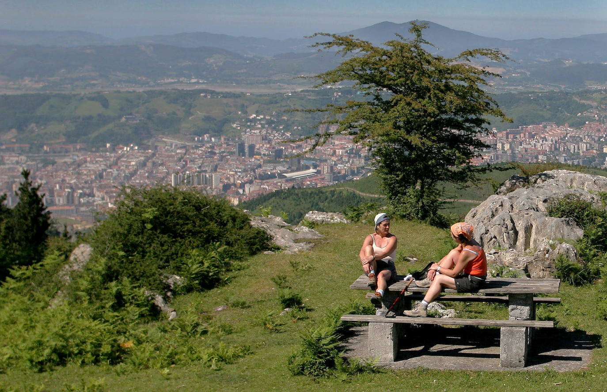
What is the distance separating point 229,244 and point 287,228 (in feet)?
9.94

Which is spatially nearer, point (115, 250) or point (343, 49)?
point (115, 250)

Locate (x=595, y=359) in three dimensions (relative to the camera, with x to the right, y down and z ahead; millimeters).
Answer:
(3846, 2148, 7719)

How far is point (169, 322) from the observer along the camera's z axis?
11078mm

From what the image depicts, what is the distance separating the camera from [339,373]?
7.79 m

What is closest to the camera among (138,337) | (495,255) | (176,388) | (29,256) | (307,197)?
(176,388)

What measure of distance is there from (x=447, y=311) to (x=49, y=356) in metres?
6.57

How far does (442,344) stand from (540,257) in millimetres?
4740

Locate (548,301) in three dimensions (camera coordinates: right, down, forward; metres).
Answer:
(3.64, 1.57, 8.73)

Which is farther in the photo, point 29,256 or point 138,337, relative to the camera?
point 29,256

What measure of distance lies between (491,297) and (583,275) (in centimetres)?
429

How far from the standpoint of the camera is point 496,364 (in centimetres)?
779

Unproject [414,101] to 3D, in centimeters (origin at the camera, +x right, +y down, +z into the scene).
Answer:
(357, -306, 1892)

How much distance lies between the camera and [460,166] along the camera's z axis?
1973cm

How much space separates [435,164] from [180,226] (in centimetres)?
933

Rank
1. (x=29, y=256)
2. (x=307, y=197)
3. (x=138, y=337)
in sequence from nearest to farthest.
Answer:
(x=138, y=337), (x=29, y=256), (x=307, y=197)

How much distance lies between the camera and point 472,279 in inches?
306

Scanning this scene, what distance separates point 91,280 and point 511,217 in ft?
32.1

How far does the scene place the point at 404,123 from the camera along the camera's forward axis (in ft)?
64.1

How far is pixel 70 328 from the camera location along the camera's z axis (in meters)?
10.2

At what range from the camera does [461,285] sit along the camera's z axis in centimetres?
776

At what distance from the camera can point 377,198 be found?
147ft

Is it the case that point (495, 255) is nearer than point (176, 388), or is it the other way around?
point (176, 388)
